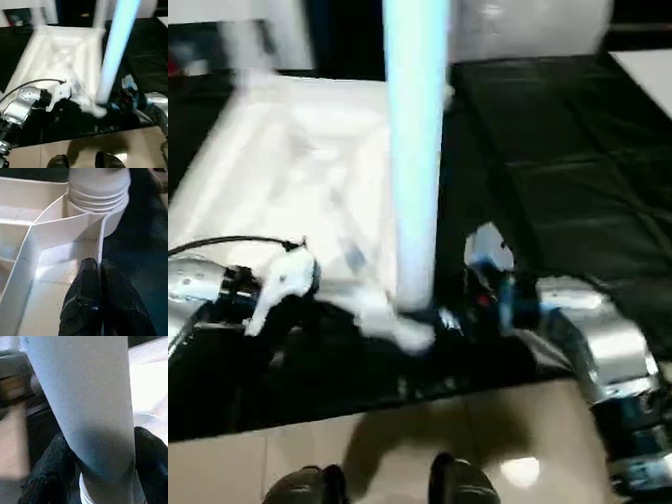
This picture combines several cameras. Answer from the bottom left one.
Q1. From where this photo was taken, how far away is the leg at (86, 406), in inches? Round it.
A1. ~2 in

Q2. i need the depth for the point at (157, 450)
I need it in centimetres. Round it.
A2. ~7 cm

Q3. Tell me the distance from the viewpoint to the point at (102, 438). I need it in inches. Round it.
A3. ~3 in

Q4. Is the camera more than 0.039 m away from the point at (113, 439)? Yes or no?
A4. Yes

